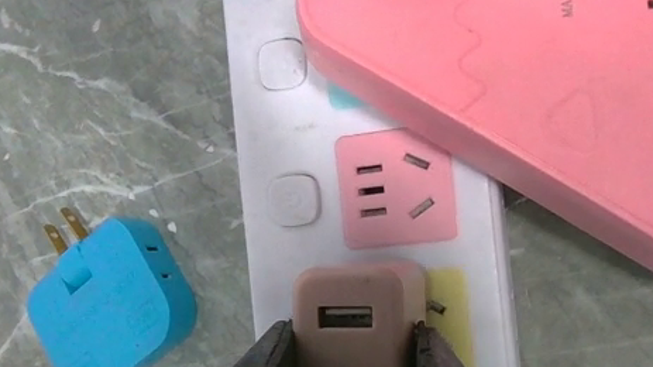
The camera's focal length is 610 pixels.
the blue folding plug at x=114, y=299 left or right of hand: left
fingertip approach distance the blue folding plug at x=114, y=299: 48 millimetres
